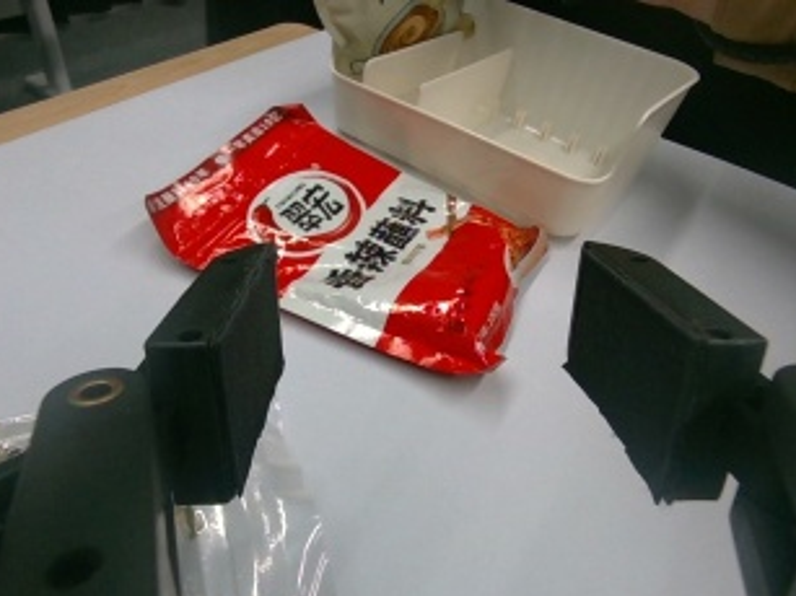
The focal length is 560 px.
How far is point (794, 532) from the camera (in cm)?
6.3
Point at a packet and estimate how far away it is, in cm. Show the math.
Position in the image: (405, 265)
Edges: (201, 165), (512, 309)
Size in the image = √((512 − 201)² + (309 − 165)²) = 343 px
Actual size ≈ 20.9 cm
Distance from the camera = focal length × actual size / size in the image = 560 × 20.9 / 343 = 34.1 cm
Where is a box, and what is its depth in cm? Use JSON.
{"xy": [522, 110], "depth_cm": 47.0}
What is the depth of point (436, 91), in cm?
39.5
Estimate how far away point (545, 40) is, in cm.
43.2
